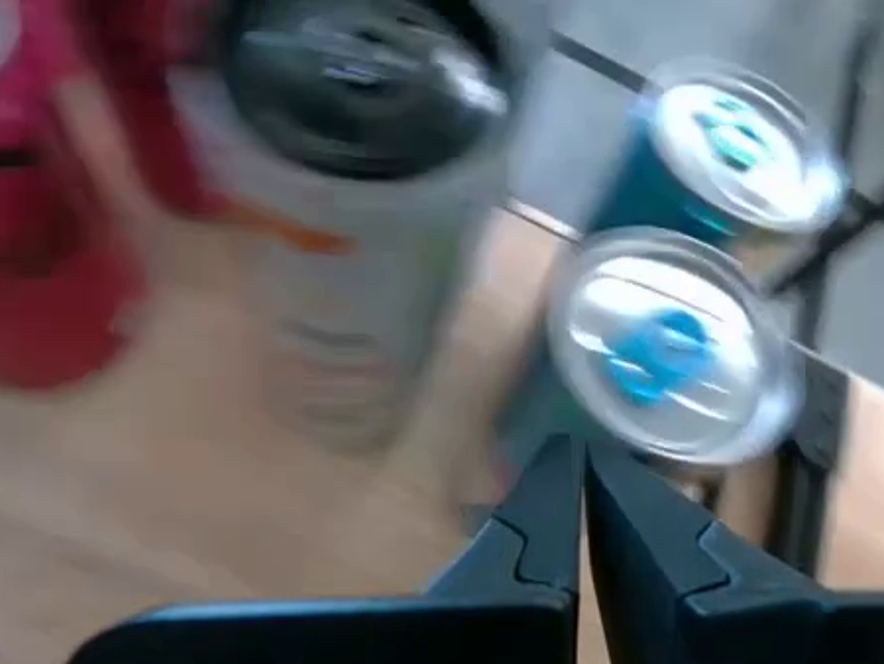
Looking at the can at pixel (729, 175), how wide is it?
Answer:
~5.6 cm.
